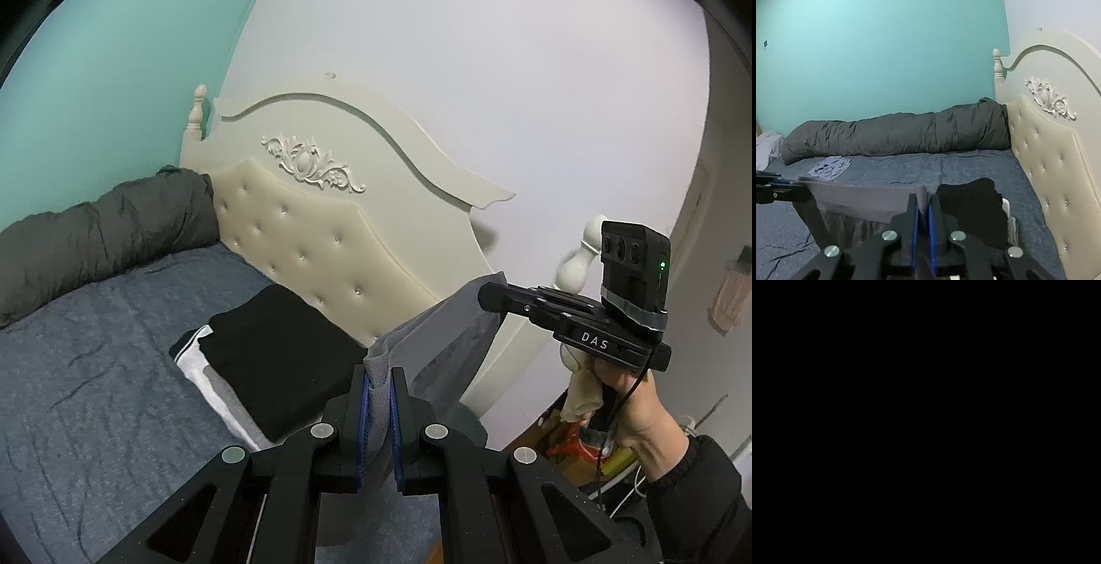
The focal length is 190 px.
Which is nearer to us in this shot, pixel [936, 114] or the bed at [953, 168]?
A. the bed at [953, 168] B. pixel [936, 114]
A
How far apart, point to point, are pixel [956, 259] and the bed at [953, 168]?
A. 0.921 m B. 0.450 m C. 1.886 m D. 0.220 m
A
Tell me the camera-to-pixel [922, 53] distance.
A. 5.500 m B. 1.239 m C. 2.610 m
B
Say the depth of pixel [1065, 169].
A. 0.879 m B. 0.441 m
B
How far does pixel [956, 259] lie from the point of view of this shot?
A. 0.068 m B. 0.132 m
A
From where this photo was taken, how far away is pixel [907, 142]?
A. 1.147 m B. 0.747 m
A
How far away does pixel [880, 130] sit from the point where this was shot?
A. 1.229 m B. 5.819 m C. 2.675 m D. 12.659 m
A
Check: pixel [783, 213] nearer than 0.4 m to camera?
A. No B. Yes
A
